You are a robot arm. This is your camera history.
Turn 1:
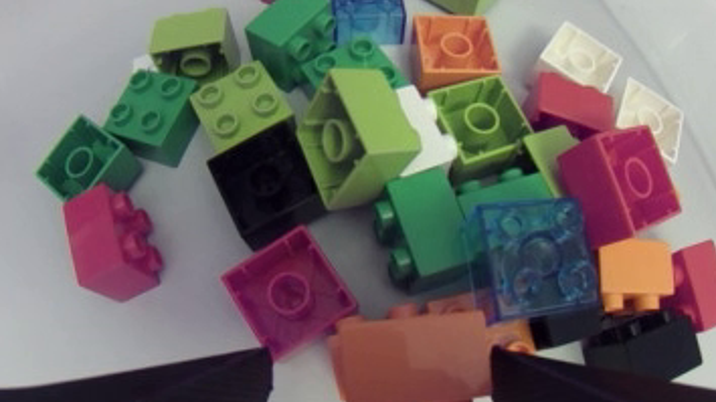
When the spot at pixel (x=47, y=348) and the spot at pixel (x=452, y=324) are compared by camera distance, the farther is the spot at pixel (x=47, y=348).
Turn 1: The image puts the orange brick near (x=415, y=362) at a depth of 9.2 cm.
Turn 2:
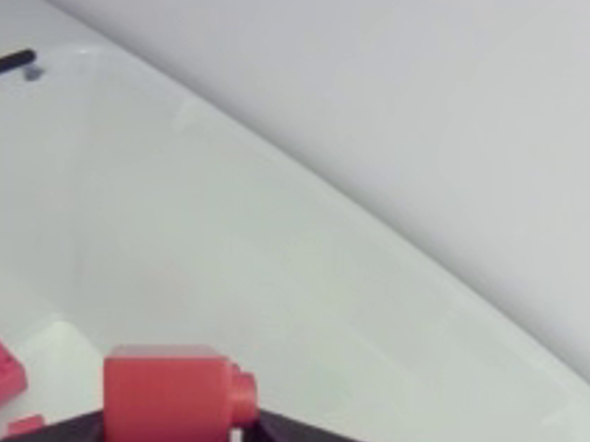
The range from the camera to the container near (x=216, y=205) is 28.0 cm.
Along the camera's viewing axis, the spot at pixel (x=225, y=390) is 9.5 cm out.
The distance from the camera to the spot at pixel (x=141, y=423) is 9.1 cm.
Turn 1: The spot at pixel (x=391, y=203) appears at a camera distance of 14.1 cm.
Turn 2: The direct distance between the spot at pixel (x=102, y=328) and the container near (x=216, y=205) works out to 12.9 cm.
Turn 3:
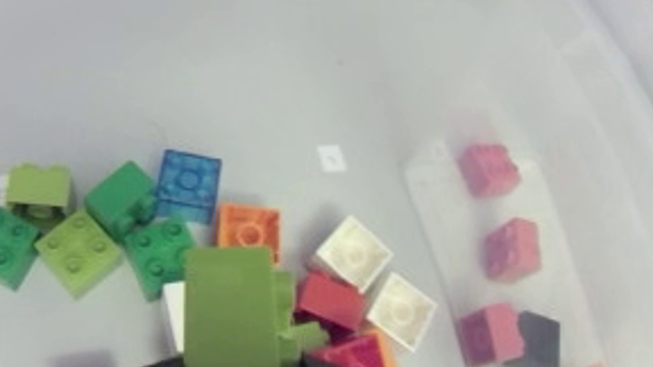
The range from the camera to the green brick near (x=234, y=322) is 9.7 cm.
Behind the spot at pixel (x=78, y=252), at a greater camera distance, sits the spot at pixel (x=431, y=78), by 17.1 cm.
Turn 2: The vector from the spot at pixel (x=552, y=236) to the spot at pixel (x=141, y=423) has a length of 46.0 cm.
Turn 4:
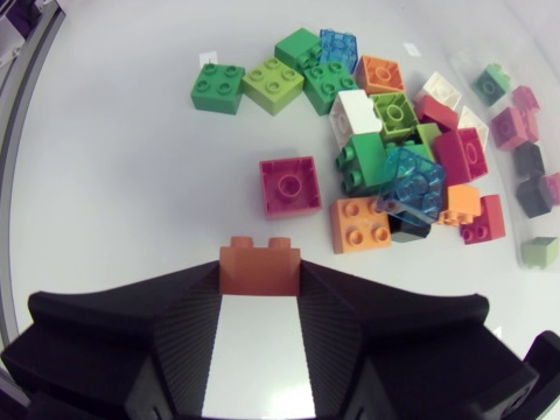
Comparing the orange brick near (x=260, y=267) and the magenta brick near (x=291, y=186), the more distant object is the magenta brick.
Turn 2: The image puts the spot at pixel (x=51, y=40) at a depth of 63.6 cm.
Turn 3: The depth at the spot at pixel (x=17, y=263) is 20.9 cm.
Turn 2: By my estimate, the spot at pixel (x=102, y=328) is 35.6 cm from the camera.
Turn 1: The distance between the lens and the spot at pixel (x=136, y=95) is 17.0 cm.
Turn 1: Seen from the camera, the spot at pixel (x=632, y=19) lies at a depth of 21.6 cm.
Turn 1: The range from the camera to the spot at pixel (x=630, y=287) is 12.8 cm.
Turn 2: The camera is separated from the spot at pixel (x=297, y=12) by 54.2 cm.
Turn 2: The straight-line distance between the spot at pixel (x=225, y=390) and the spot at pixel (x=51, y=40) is 63.7 cm.
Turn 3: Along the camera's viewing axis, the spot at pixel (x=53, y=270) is 21.7 cm out.
